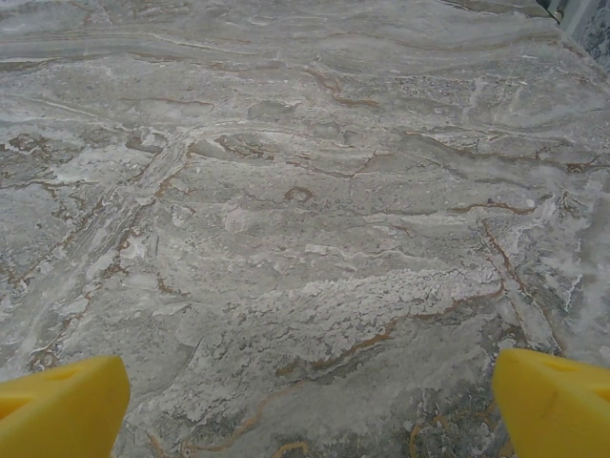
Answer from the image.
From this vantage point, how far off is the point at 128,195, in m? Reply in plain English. In camera coordinates, the point at 128,195 has a depth of 0.204m.
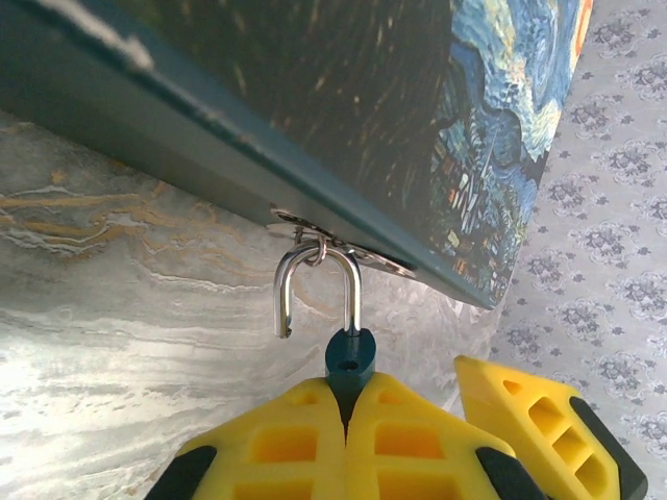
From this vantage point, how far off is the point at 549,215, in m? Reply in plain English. In camera coordinates, the point at 549,215 has a depth of 0.620m.
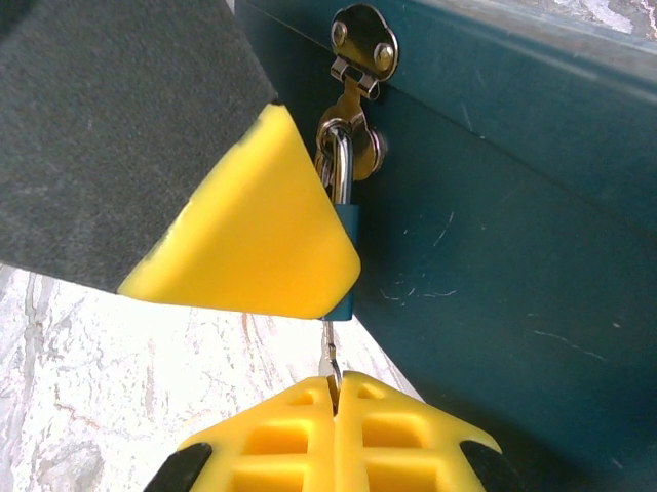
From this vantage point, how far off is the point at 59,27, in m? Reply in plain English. In camera coordinates, the point at 59,27 has a depth of 0.049m.
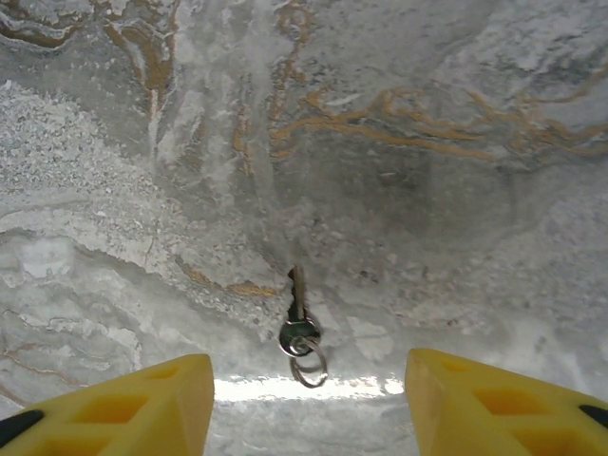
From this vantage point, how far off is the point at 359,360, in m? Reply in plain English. In camera coordinates, the point at 359,360 has a depth of 0.123m.
